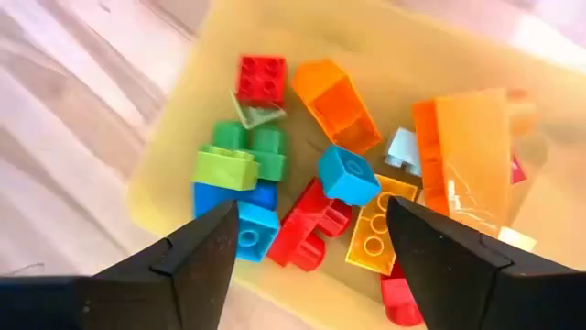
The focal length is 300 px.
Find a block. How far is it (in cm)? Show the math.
Pixel: (352, 179)
Edges: (317, 163), (378, 192)
Apparent size = √((378 − 317)² + (192 − 163)²) = 68 px
True size ≈ 4.5 cm
Depth = focal length × true size ÷ apparent size = 300 × 4.5 ÷ 68 = 19.9 cm
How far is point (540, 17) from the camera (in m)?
0.217
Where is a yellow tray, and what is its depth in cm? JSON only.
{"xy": [164, 170], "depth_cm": 26.0}
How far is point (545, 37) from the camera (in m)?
0.216
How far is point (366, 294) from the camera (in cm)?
22.8
